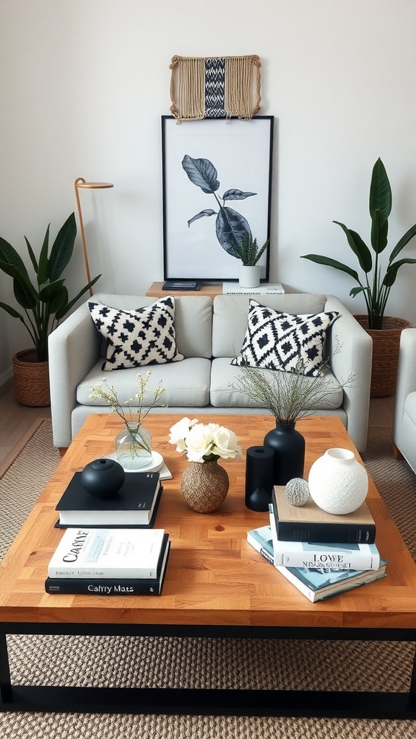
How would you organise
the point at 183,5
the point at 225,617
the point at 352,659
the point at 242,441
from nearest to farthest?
1. the point at 225,617
2. the point at 352,659
3. the point at 242,441
4. the point at 183,5

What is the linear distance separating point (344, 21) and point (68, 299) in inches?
90.4

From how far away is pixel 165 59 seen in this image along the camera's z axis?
3.80m

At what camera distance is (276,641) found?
1.99m

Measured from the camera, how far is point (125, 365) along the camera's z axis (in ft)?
10.7

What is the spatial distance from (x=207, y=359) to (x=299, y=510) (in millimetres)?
1885

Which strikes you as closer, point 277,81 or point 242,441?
point 242,441

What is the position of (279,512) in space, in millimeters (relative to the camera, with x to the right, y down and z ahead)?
(181, 363, 1681)

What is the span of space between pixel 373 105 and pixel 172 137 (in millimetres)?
1181

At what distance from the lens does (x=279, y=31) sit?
3.73 metres

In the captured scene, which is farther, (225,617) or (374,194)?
(374,194)

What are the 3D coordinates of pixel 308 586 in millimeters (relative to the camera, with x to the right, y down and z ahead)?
(233, 506, 1541)

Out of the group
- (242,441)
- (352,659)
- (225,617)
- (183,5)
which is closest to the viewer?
(225,617)

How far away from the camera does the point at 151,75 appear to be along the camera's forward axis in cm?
383

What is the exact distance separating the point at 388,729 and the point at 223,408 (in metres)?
1.64

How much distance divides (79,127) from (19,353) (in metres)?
1.40

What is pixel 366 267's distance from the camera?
3.75 metres

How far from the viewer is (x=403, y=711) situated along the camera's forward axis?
65.8 inches

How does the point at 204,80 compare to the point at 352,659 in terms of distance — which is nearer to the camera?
the point at 352,659

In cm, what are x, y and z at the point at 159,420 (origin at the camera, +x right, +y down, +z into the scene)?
(-19, 20, 261)

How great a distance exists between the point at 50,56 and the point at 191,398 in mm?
2249

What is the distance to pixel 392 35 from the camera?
3729 millimetres

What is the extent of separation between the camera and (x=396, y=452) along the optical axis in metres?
3.17
